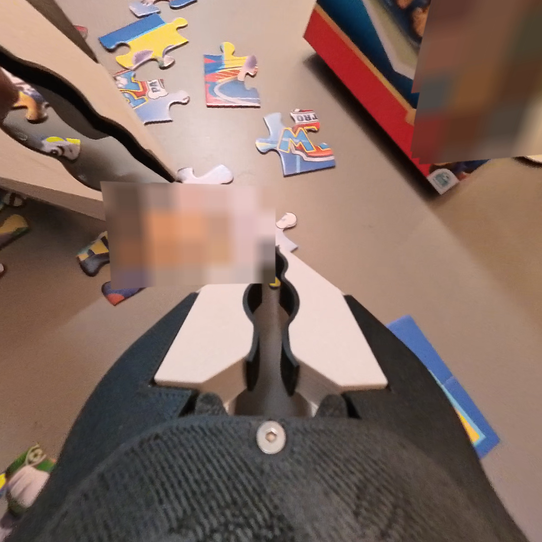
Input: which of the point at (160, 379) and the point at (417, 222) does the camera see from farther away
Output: the point at (417, 222)
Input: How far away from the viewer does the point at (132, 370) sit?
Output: approximately 6.7 centimetres
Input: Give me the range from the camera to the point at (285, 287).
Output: approximately 10.5 centimetres
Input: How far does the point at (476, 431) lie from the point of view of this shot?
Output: approximately 14.9 centimetres
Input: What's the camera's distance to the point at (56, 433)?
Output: approximately 13.2 centimetres
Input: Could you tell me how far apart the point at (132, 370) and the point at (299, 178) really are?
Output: approximately 16.7 centimetres
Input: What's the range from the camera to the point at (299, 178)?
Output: approximately 18.8 centimetres
